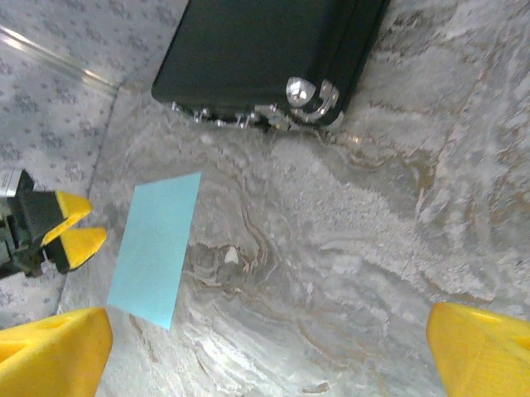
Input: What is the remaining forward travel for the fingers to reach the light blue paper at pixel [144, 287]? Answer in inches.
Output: Around 11.1 in.
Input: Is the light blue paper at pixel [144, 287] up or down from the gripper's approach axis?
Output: Down.
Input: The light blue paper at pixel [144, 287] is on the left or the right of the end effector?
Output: Left.
